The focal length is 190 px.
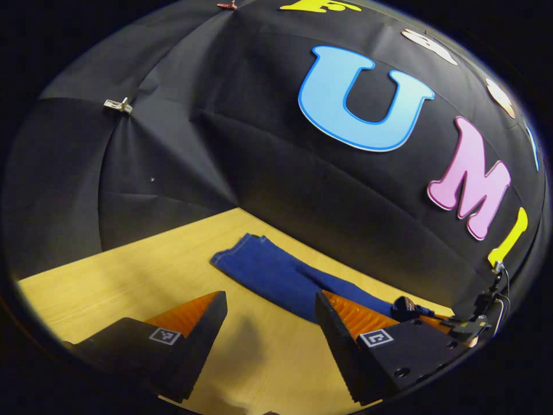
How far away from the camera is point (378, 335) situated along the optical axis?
0.062 m

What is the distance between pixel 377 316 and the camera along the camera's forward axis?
0.089m

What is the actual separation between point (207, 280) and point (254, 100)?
49.1cm

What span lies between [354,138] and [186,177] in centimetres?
49.4

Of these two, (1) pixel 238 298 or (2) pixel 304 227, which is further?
(2) pixel 304 227

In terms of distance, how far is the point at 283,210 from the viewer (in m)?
0.557

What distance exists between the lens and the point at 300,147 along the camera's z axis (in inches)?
17.01

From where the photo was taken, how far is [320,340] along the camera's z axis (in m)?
0.254

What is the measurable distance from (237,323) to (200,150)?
52.1 centimetres

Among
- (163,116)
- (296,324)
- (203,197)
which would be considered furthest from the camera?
(203,197)

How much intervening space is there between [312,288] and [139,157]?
63.9cm

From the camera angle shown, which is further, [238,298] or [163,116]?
[163,116]

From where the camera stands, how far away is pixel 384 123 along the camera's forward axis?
32.6 cm

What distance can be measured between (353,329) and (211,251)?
393 mm

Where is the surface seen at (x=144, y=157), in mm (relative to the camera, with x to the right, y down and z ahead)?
(-405, -178, 450)

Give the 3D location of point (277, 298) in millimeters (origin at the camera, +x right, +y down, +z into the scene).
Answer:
(2, 203, 327)

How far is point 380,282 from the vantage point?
0.532m

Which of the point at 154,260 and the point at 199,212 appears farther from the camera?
the point at 199,212

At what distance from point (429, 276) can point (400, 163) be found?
454 millimetres

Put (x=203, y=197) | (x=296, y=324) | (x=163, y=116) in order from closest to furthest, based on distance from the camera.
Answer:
(x=296, y=324) < (x=163, y=116) < (x=203, y=197)

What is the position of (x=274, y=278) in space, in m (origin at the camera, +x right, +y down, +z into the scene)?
(-0.005, 0.176, 0.384)

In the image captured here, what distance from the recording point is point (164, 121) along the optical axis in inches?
17.13

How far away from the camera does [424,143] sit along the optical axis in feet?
1.008
